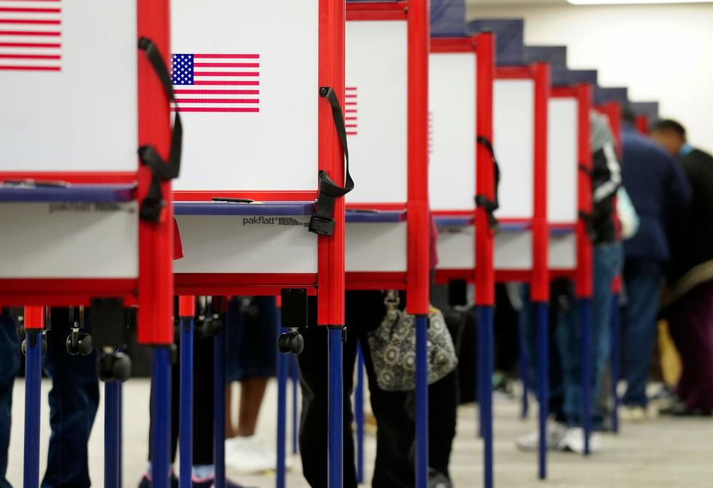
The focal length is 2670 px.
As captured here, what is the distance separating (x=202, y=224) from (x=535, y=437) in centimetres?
698

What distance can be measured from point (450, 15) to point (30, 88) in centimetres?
435

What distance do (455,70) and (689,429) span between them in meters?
6.23

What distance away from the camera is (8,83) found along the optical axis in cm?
430

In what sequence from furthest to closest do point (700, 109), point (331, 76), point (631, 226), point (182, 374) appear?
1. point (700, 109)
2. point (631, 226)
3. point (182, 374)
4. point (331, 76)

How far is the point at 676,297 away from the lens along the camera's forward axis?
1609 centimetres

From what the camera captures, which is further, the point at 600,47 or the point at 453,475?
the point at 600,47

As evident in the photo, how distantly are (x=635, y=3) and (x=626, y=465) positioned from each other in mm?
13987

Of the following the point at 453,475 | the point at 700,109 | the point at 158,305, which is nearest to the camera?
the point at 158,305

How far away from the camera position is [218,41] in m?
5.73

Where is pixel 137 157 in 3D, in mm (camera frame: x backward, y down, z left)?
(-4282, -138, 352)

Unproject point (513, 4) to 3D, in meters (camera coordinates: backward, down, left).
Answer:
(-25.61, -2.29, -1.50)

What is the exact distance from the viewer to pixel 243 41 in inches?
226

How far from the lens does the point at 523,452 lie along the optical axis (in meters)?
12.2

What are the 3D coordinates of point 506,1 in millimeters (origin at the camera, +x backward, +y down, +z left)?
(-25373, -2299, -1420)

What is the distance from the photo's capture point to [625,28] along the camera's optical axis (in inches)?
992

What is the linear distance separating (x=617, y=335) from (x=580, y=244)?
2735mm

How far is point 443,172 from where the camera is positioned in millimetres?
8656

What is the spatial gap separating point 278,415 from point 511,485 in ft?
5.80

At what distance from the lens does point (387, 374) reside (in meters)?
7.49

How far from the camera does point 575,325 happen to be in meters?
12.7

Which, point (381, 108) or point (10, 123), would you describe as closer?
point (10, 123)

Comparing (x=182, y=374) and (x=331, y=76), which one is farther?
(x=182, y=374)
